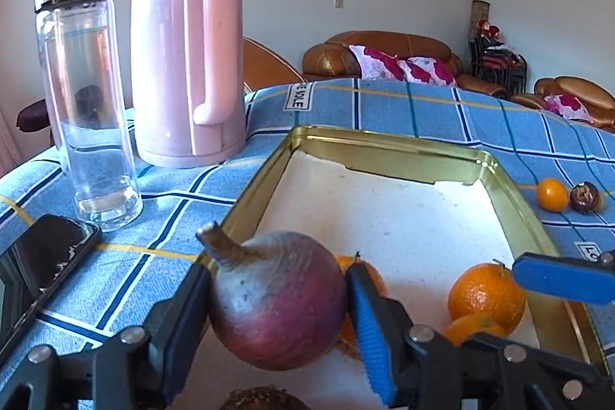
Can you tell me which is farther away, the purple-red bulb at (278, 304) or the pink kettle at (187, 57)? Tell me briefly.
The pink kettle is the farther one.
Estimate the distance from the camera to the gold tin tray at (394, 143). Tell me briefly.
It's 29.4 cm away.
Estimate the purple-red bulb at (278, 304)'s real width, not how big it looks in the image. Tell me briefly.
Best guess: 4.5 cm.
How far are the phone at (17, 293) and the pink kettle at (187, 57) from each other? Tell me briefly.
I'd say 25.2 cm.
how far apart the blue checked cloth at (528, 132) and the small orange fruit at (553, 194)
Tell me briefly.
Estimated: 17.0 cm.
